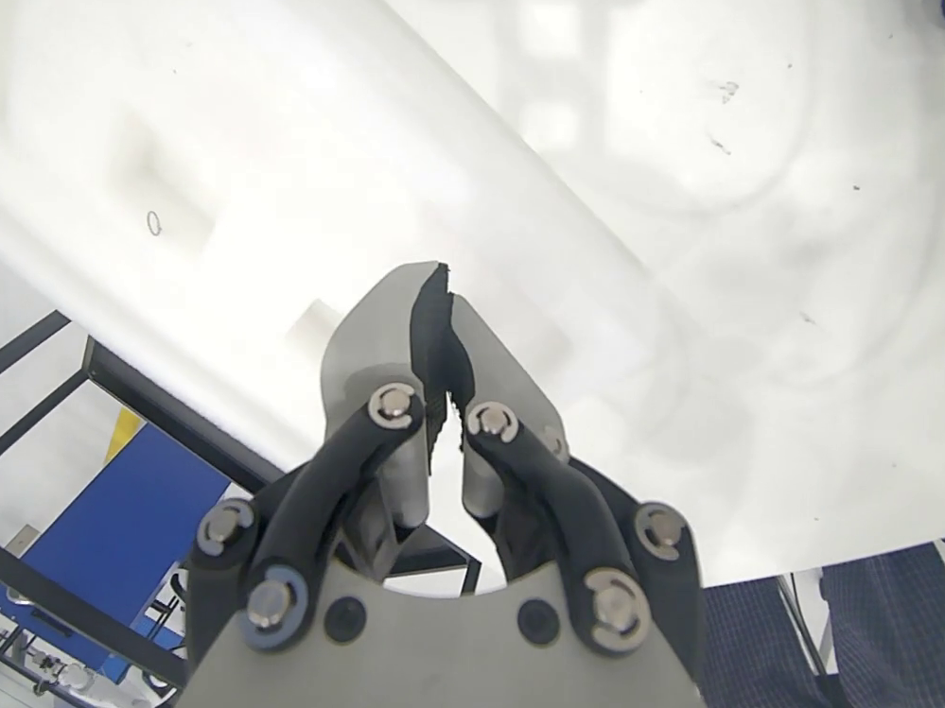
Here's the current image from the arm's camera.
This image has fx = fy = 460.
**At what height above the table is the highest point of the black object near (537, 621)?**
133mm

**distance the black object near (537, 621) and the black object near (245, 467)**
1040mm

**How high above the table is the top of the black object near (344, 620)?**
140mm

